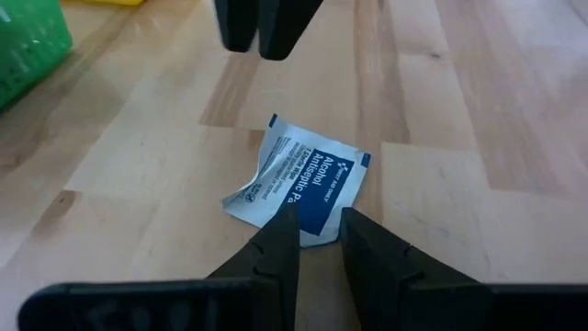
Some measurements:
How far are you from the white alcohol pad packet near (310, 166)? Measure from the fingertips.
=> roughly 2.0 centimeters
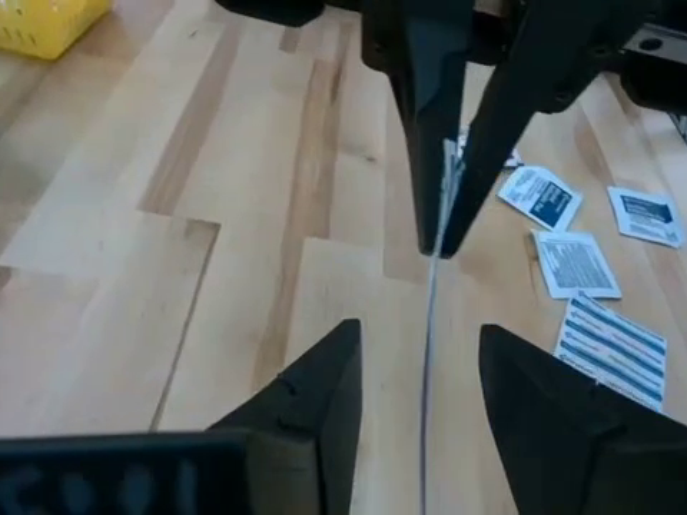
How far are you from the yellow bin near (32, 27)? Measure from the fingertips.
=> roughly 31.5 centimeters
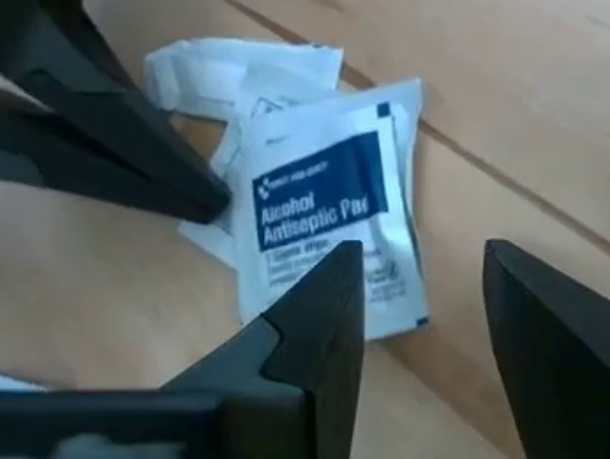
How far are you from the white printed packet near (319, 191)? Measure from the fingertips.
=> roughly 3.8 centimeters
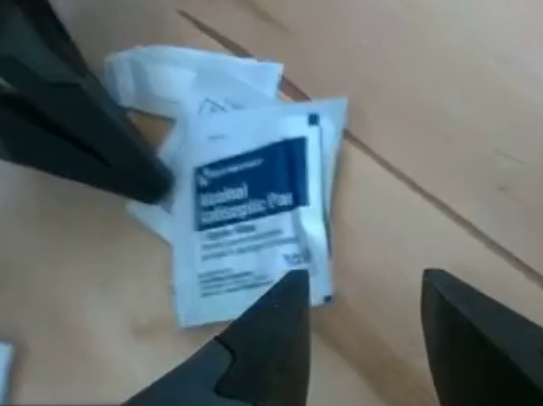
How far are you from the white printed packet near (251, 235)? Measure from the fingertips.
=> roughly 4.7 centimeters
